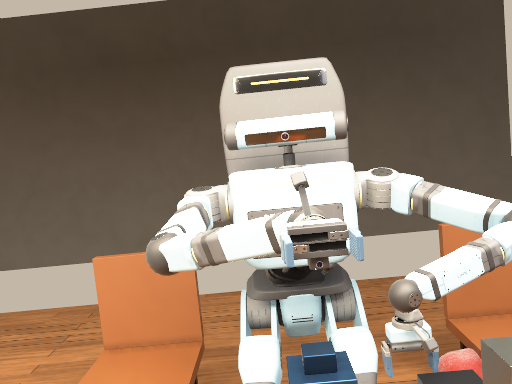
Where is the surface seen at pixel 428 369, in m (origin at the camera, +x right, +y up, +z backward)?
(0.979, -1.007, -2.731)

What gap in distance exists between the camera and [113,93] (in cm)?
637.4

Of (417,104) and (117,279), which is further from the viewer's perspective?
(417,104)

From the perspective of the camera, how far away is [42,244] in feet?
21.616

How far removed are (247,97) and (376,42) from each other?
5141 millimetres

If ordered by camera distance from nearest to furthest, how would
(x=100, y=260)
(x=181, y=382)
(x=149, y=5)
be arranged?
(x=181, y=382), (x=100, y=260), (x=149, y=5)

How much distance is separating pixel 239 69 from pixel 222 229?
80.9cm

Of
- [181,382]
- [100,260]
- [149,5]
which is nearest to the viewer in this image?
[181,382]

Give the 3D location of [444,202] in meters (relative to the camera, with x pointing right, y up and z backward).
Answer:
(0.527, -0.029, -1.346)

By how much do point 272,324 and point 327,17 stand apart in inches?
211.92

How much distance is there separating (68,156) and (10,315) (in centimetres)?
253.0

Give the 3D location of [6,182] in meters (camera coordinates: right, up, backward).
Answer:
(-3.377, 0.129, -6.516)

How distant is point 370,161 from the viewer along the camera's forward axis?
6395 mm

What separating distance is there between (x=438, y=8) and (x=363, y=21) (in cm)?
97.0

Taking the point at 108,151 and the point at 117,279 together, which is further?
the point at 108,151

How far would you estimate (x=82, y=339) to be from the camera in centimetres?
374.2

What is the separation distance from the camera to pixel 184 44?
6296mm

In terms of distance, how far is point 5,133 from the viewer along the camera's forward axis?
6.453 m

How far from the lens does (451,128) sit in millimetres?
6334

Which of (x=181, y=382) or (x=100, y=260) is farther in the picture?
(x=100, y=260)

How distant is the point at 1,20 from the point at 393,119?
5.307 meters

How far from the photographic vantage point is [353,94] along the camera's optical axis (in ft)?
20.721

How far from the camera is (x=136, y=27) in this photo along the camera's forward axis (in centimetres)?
628.7
